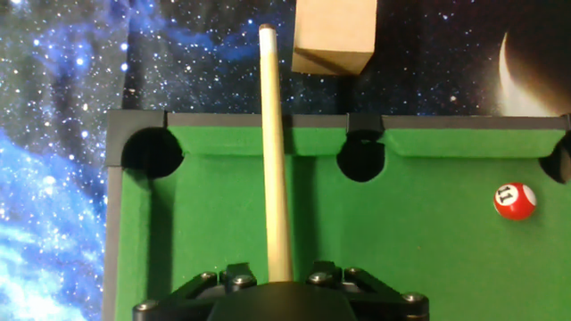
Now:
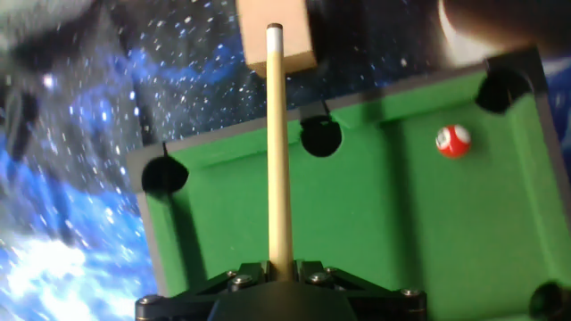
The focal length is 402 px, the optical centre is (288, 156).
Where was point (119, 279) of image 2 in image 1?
[38, 270]
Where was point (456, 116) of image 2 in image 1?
[517, 172]
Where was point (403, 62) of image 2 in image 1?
[452, 98]
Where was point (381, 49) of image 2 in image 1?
[432, 78]
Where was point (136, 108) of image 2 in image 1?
[124, 63]
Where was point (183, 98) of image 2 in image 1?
[188, 68]
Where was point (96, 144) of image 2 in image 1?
[59, 91]
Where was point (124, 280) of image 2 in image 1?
[43, 273]
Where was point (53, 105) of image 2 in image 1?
[14, 29]
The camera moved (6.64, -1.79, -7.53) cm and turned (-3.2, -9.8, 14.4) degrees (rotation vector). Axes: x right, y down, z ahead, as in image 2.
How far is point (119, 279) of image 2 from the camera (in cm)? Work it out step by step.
Same point in image 1: (38, 270)
Lens distortion: small
Corrected for the turn = (38, 270) rotated by (3.2, 9.8, -14.4) degrees = (157, 283)
Disparity in x = 157 - 119 = 38 px
Pixels from centre = 157 - 288 = -131 px
Depth = (focal length * move right - pixels from centre * move ahead) / disparity = (402 * 6.64 - (-131) * (-7.53)) / 38 = (2669.28 - 986.43) / 38 = 1682.85 / 38 = 44.3 cm
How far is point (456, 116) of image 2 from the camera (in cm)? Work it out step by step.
Same point in image 1: (517, 172)
Lens distortion: small
Corrected for the turn = (517, 172) rotated by (3.2, 9.8, -14.4) degrees = (613, 76)
Disparity in x = 613 - 456 = 157 px
Pixels from centre = 613 - 288 = 325 px
Depth = (focal length * move right - pixels from centre * move ahead) / disparity = (402 * 6.64 - 325 * (-7.53)) / 157 = (2669.28 - (-2447.25)) / 157 = 5116.53 / 157 = 32.6 cm
